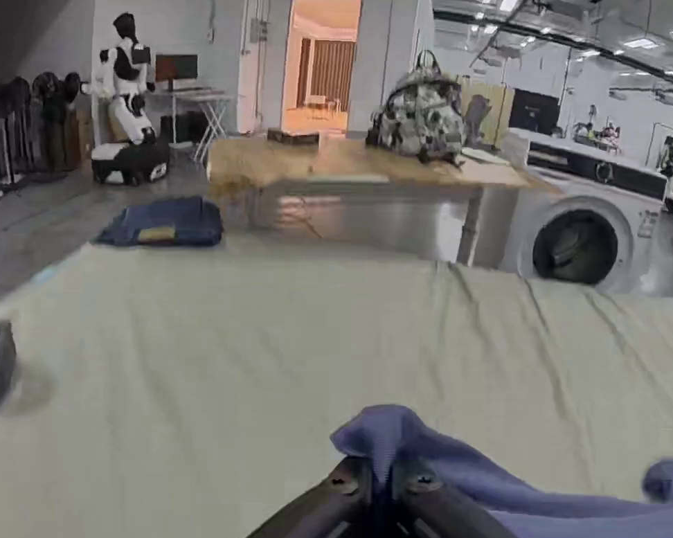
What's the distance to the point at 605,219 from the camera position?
It's 1206 mm away.
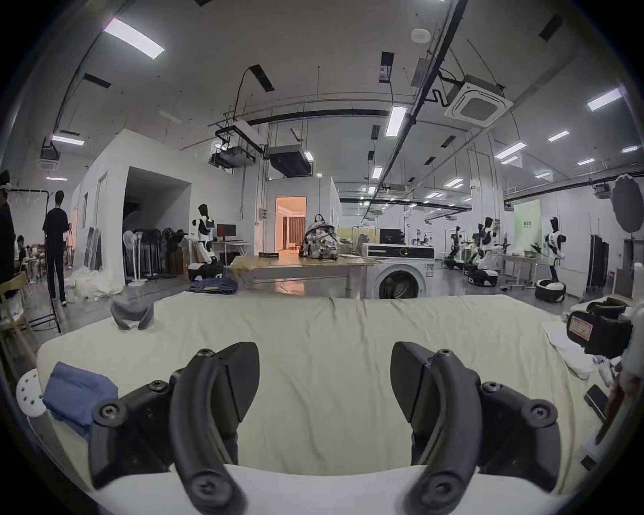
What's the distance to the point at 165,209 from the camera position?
It's 4176 mm away.
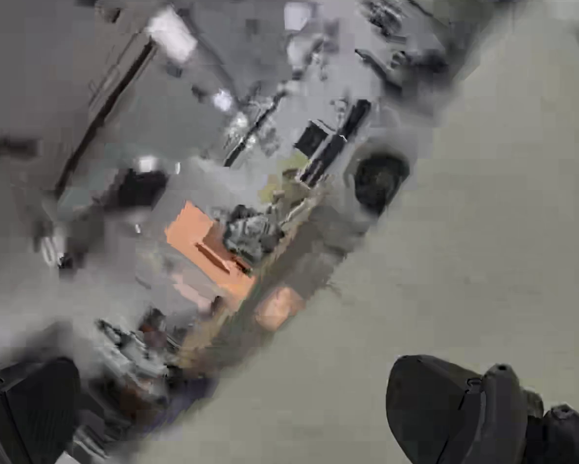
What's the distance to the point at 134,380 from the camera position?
It's 3876 mm away.
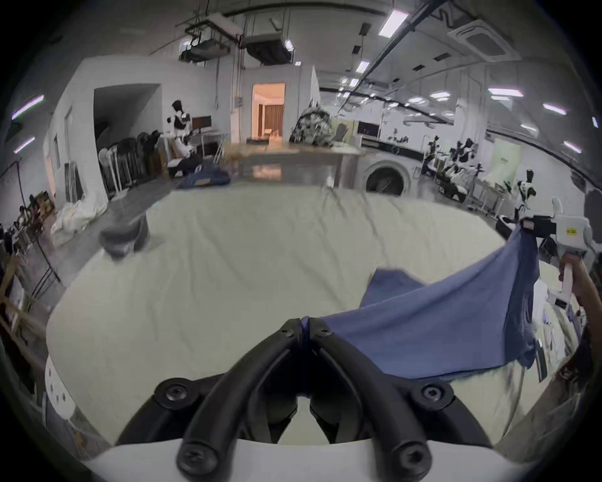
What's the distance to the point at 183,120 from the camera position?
It's 2359 mm away.
